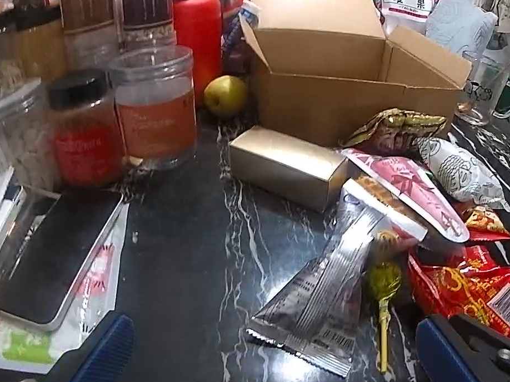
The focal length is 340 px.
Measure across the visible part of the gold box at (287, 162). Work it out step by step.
Physical span ≈ 5.6 cm
Opposite edges: (275, 194), (298, 138)
Apparent span = √((298 − 275)² + (194 − 138)²) = 61 px
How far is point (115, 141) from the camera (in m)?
0.30
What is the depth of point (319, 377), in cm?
18.6
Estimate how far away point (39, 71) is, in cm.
27.6
